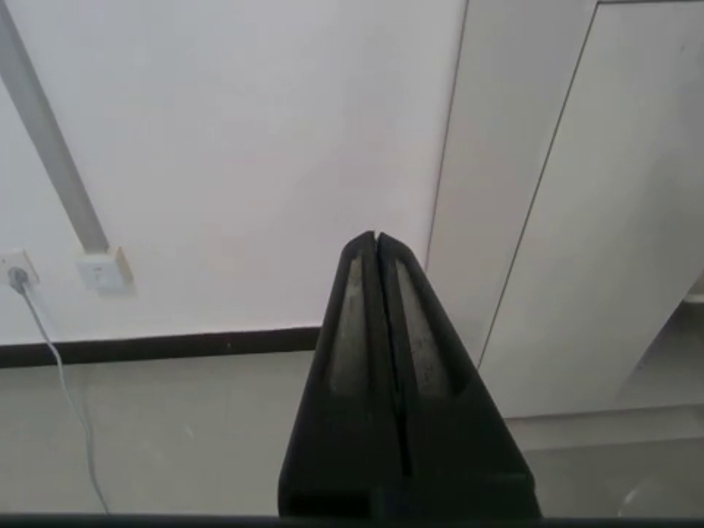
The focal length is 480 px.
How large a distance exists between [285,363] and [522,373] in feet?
1.24

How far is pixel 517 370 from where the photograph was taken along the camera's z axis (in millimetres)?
539

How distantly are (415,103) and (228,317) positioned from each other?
415mm

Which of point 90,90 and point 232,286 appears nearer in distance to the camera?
point 90,90

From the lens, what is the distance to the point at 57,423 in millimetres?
691

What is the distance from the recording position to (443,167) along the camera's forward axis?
571mm

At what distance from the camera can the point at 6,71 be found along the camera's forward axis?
460 mm

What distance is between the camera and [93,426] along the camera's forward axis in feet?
2.27

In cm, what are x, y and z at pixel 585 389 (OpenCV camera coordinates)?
(28.6, 15.4, 59.1)

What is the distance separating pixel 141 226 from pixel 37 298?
212mm

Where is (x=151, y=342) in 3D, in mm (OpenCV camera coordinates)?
(-314, 123, 733)

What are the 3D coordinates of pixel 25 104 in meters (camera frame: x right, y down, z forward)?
(-0.339, -0.165, 0.480)

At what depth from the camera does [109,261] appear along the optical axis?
609 millimetres

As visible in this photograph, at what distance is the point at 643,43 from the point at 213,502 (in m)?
0.68

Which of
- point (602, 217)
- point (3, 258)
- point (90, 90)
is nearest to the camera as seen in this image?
point (602, 217)

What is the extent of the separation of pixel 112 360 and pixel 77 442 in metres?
0.13

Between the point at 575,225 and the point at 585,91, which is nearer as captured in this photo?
the point at 585,91

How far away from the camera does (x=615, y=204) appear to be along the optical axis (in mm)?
387

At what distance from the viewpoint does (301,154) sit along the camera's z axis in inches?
22.30

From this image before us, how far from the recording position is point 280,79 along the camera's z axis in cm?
50.9

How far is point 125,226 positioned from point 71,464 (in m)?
0.35

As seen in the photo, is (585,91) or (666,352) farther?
(666,352)

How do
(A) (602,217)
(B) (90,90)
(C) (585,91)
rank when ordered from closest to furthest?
1. (C) (585,91)
2. (A) (602,217)
3. (B) (90,90)
